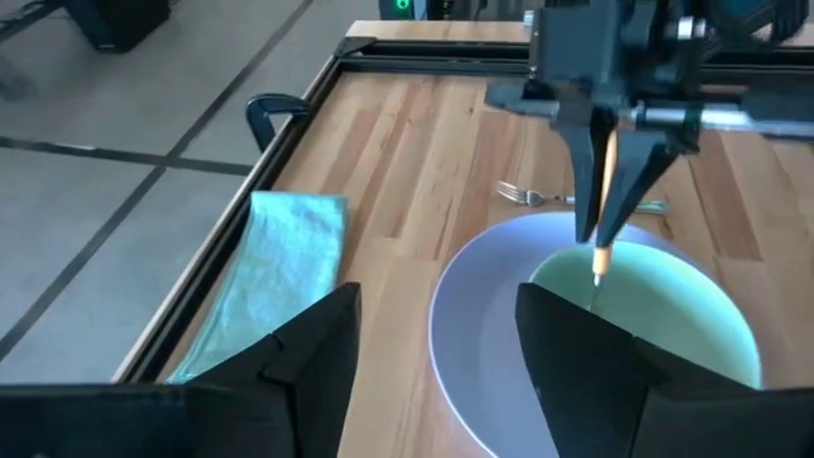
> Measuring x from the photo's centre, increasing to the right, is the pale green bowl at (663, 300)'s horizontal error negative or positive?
positive
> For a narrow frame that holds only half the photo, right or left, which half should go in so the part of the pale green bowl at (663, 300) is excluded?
left
